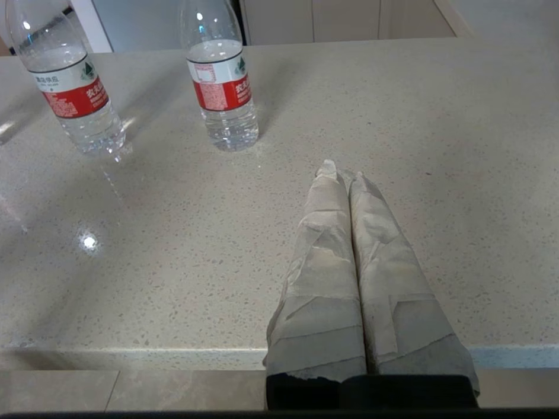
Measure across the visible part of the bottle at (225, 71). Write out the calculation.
Real size ~ 5.9 cm
Endpoints: (192, 78), (245, 68)
Size in the image = sqrt((245 - 192)**2 + (78 - 68)**2) = 54 px
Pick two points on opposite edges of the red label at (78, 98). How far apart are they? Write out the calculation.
Real size ~ 6.1 cm
Endpoints: (51, 107), (105, 91)
Size in the image = sqrt((105 - 51)**2 + (107 - 91)**2) = 56 px
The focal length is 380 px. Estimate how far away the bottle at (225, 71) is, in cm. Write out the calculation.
Depth = focal length * real size / size in the image = 380 * 5.9 / 54 = 41.5 cm
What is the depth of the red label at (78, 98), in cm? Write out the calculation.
Depth = focal length * real size / size in the image = 380 * 6.1 / 56 = 41.4 cm
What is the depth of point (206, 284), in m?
0.340
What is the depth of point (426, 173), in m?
0.428
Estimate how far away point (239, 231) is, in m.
0.382
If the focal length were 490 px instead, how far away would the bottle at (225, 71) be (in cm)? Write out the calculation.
Depth = focal length * real size / size in the image = 490 * 5.9 / 54 = 53.5 cm
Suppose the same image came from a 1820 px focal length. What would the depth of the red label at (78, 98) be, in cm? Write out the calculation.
Depth = focal length * real size / size in the image = 1820 * 6.1 / 56 = 198.2 cm
